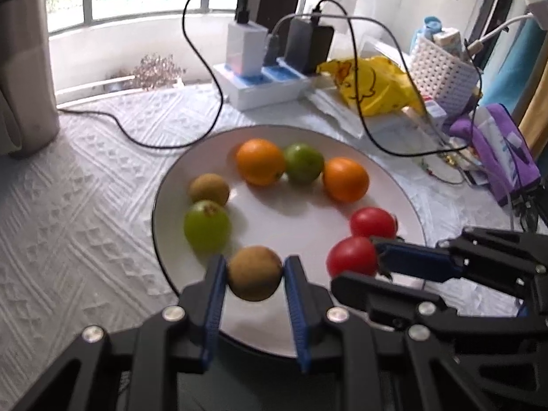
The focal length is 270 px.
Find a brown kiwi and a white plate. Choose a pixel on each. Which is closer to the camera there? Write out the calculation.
Brown kiwi: pixel (254, 272), depth: about 11.1 cm
White plate: pixel (400, 197), depth: about 18.4 cm
Compare the depths: 11.1 < 18.4
Answer: brown kiwi
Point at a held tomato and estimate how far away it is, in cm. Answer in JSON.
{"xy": [353, 263], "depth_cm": 12.1}
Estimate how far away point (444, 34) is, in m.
0.263
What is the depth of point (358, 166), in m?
0.188
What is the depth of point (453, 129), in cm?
30.1
